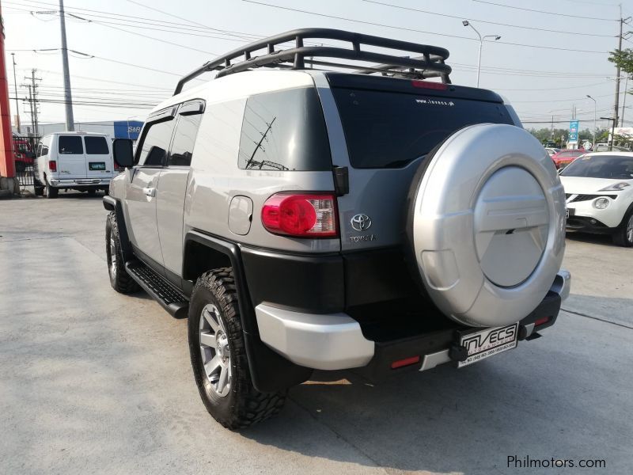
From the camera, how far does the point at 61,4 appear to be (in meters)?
25.6

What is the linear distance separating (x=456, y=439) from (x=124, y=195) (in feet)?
11.8

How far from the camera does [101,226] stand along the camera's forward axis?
1009 centimetres

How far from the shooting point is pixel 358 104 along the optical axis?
248 centimetres

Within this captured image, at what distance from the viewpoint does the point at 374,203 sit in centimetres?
234

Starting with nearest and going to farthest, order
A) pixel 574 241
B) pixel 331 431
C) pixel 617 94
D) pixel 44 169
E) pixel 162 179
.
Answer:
pixel 331 431, pixel 162 179, pixel 574 241, pixel 44 169, pixel 617 94

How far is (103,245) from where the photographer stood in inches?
321

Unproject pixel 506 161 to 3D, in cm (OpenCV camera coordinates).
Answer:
(87, -35, 229)

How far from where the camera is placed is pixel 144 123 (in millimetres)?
4512

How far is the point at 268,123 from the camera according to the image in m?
2.48

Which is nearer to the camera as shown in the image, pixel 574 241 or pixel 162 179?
pixel 162 179

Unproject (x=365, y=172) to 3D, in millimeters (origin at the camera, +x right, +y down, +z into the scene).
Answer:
(228, -302, 2338)

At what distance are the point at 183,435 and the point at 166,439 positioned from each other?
92 mm

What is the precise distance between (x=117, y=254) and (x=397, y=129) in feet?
11.8

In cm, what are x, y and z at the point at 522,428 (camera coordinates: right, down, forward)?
(114, 106, 277)

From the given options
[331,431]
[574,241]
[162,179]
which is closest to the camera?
[331,431]

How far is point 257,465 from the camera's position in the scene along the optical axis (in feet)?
7.93

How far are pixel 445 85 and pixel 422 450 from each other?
2002mm

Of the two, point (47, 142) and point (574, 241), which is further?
point (47, 142)

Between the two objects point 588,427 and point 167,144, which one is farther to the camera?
point 167,144

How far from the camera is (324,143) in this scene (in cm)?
226

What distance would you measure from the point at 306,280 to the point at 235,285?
1.71 feet

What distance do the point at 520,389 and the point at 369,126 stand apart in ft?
6.57
